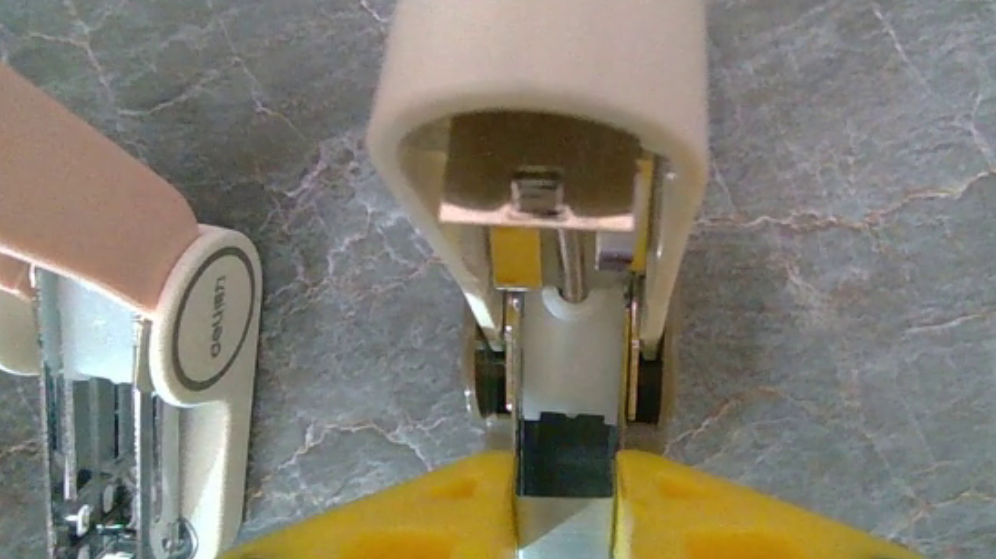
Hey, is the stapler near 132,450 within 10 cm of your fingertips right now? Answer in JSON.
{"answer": true}

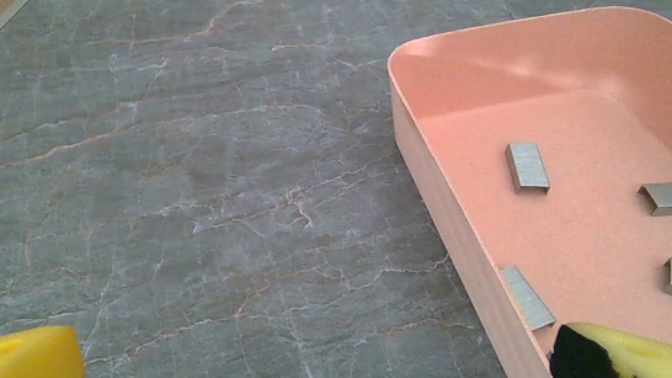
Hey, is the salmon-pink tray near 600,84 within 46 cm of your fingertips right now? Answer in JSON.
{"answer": true}

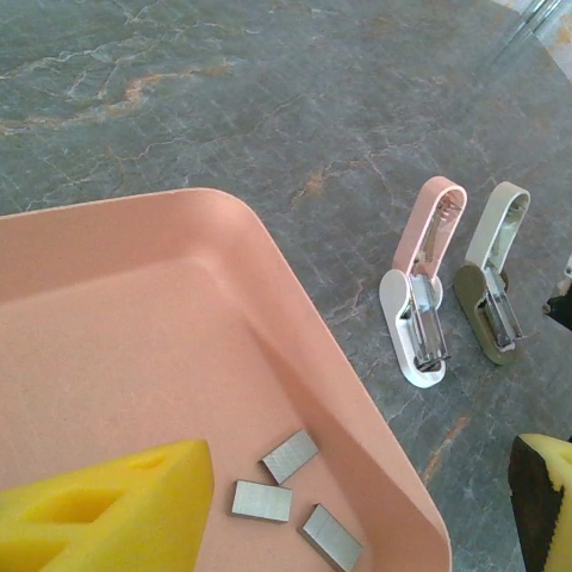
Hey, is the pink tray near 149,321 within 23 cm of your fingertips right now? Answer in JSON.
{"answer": true}

